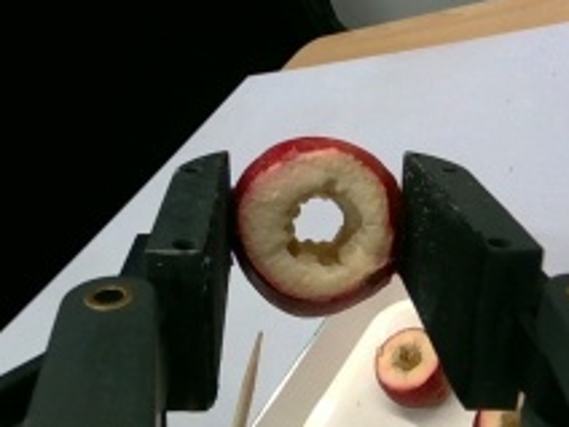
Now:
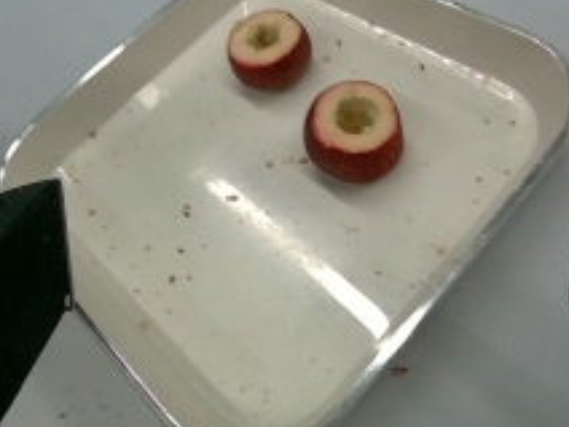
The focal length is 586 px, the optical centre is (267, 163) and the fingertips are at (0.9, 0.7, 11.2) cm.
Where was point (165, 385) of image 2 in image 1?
out of view
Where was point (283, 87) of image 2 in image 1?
[437, 403]
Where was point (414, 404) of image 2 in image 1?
out of view
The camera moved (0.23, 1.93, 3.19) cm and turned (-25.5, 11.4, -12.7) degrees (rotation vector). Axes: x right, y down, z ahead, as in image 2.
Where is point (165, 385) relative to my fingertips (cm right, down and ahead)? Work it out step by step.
In image 1: out of view, so can't triangulate
Depth ≈ 15.6 cm
Right of the camera = (x - centre x) * depth / focal length = (165 - 267) * 15.6 / 586 = -2.7 cm
Down from the camera = (y - centre y) * depth / focal length = (385 - 163) * 15.6 / 586 = 5.9 cm
Offset = (right, down, depth) - fingertips = (-2.7, 5.9, 15.6) - (0.9, 0.7, 11.2) = (-3.6, 5.2, 4.4) cm
Is that point where the fingertips would close? no
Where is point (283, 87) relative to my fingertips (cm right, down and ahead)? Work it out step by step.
In image 1: (437, 403)
Lens distortion: small
With the camera's turn undone = (437, 403) rotated by (25.5, -11.4, 12.7) degrees = (284, 144)
Parallax in y = 144 - 87 = 57 px
Pixels from centre = 144 - 163 = -19 px
Depth = (focal length * move down - pixels from centre * move ahead) / parallax = (586 * 1.93 - (-19) * 3.19) / 57 = (1130.98 - (-60.61)) / 57 = 1191.59 / 57 = 20.9 cm
Right of the camera = (x - centre x) * depth / focal length = (283 - 267) * 20.9 / 586 = 0.6 cm
Down from the camera = (y - centre y) * depth / focal length = (87 - 163) * 20.9 / 586 = -2.7 cm
Offset = (right, down, depth) - fingertips = (0.6, -2.7, 20.9) - (0.9, 0.7, 11.2) = (-0.3, -3.4, 9.7) cm
Is that point where the fingertips would close? no
